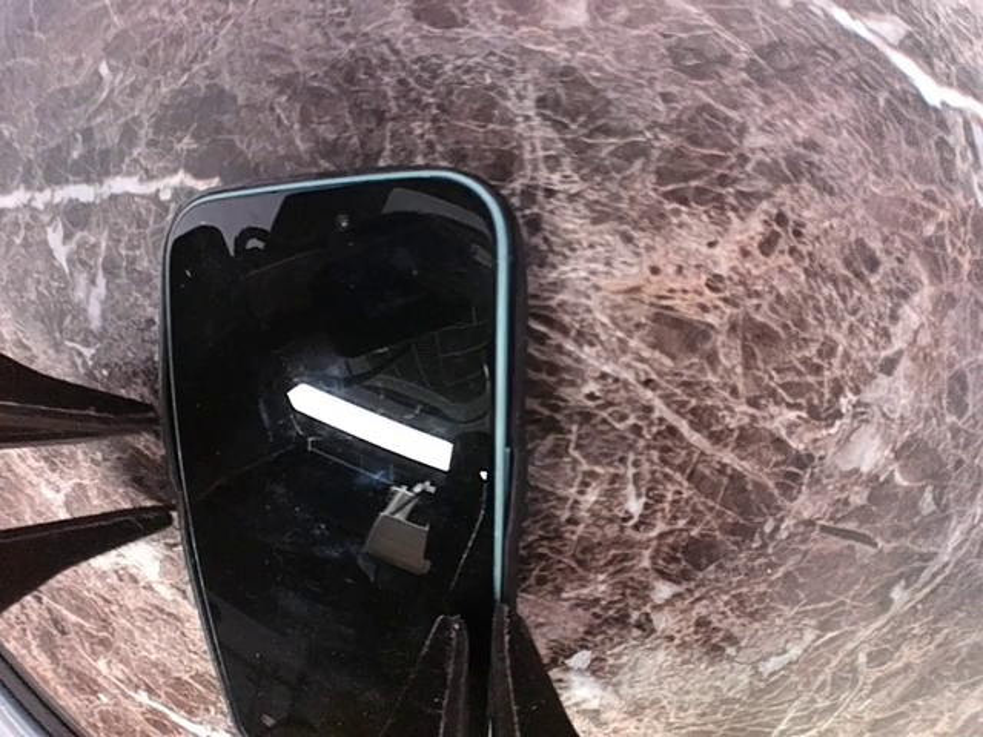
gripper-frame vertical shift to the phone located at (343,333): up 5.4cm
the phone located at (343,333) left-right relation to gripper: left
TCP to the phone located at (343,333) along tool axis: 2.2cm
